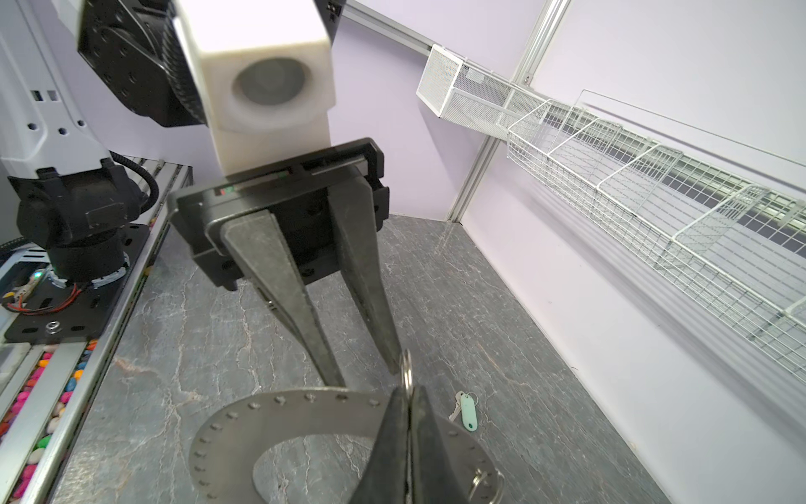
Operator: is the green-tagged key on the gripper's right side
[a] No [b] Yes
Robot: [b] Yes
Operator: How much distance separates the camera from the green-tagged key?
[a] 42 centimeters [b] 26 centimeters
Robot: [a] 42 centimeters
